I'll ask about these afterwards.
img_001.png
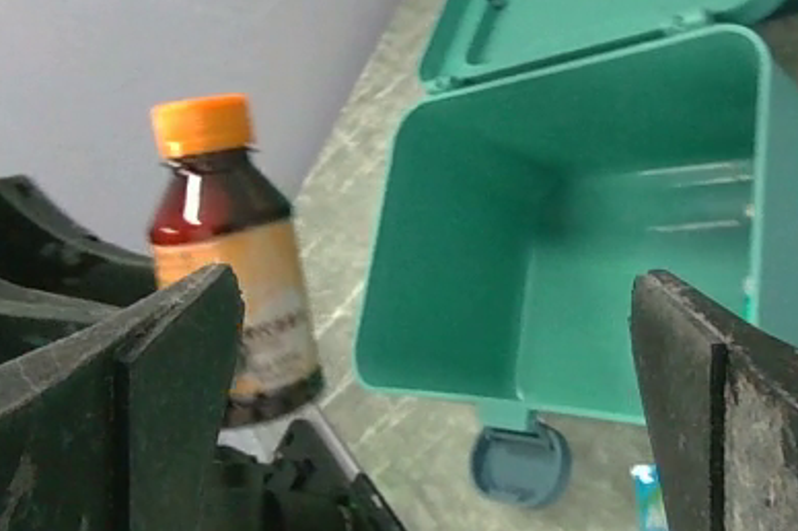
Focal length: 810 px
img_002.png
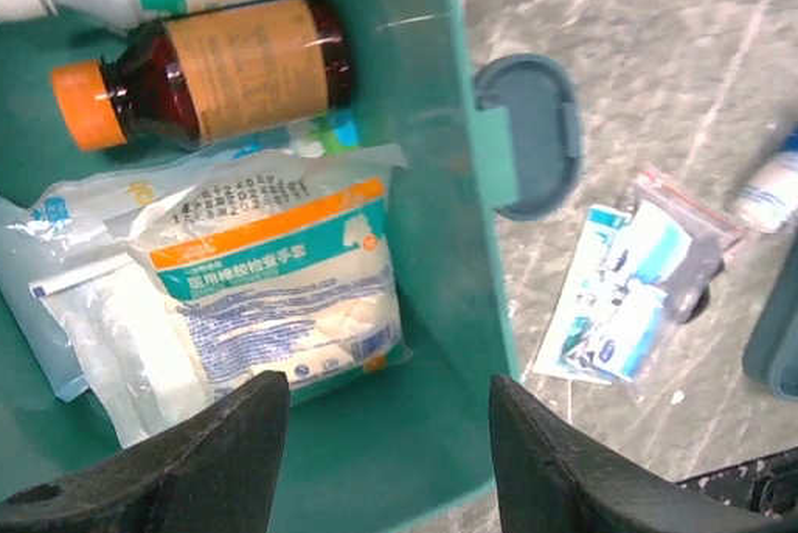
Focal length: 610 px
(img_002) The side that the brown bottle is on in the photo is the left.
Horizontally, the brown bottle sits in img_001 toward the left.
